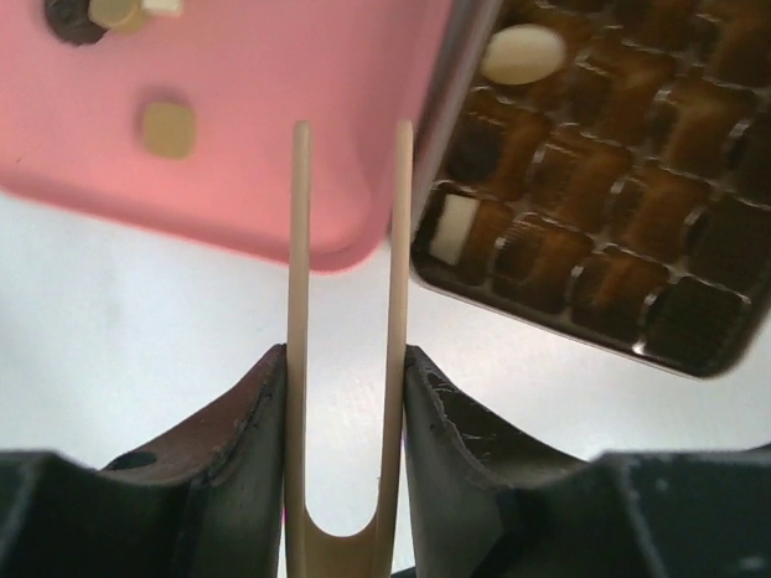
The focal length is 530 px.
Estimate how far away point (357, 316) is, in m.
0.307
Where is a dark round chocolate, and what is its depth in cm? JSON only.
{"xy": [475, 151], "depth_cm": 25.9}
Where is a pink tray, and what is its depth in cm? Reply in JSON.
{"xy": [267, 58], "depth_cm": 26.9}
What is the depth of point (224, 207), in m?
0.287
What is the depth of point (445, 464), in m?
0.075
